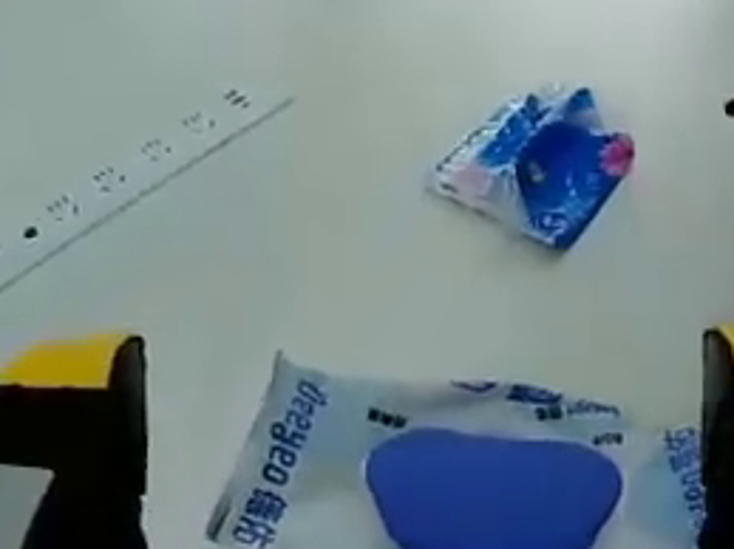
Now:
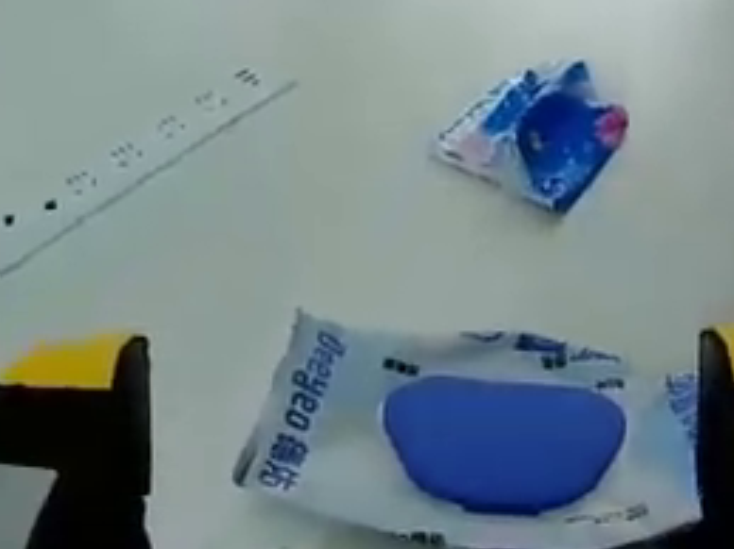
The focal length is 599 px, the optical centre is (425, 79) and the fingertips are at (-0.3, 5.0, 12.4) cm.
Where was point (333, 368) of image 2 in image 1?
[313, 420]
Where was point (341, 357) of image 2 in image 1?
[322, 408]
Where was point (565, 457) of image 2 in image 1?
[556, 517]
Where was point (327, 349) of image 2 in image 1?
[307, 399]
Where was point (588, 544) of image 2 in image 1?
out of view
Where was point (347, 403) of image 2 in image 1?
[328, 456]
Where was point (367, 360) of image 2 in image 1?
[350, 411]
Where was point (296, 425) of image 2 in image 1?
[273, 480]
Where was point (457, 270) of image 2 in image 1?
[449, 310]
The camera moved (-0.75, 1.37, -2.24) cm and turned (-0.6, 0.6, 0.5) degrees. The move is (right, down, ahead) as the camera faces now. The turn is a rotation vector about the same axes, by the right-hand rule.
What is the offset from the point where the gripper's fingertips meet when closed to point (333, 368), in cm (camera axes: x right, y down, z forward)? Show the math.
In image 1: (313, 420)
Lens distortion: too large to triangulate
Depth ≈ 25.7 cm
Right of the camera ≈ -4.3 cm
Down from the camera ≈ 13.7 cm
From the fingertips = (right, down, depth) − fingertips = (-4.3, 13.7, 25.7) − (-0.3, 5.0, 12.4) = (-4.0, 8.7, 13.3) cm
Would closing now pinch that exact spot? no
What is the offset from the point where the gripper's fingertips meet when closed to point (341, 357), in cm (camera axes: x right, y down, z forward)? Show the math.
In image 1: (322, 408)
Lens distortion: too large to triangulate
Depth ≈ 26.6 cm
Right of the camera ≈ -4.1 cm
Down from the camera ≈ 13.6 cm
From the fingertips = (right, down, depth) − fingertips = (-4.1, 13.6, 26.6) − (-0.3, 5.0, 12.4) = (-3.8, 8.6, 14.2) cm
Would closing now pinch that exact spot? no
